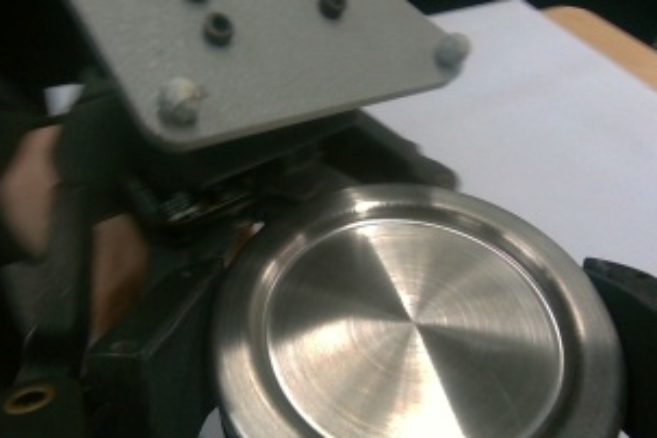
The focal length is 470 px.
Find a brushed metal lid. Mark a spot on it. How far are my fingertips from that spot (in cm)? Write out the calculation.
Where the fingertips would meet: pixel (396, 287), depth: about 11.2 cm
Brushed metal lid: pixel (419, 363), depth: about 7.3 cm
Forward = object depth - fingertip depth = 7.3 - 11.2 = -3.9 cm
Right of the fingertips: about 0.1 cm
Down from the fingertips: about 1.0 cm
Straight-line distance = sqrt(forward^2 + right^2 + down^2) = sqrt((-3.9)^2 + 0.1^2 + 1.0^2) = 4.0 cm
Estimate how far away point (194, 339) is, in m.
0.08
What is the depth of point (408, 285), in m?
0.08
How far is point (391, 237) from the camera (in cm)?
8.6
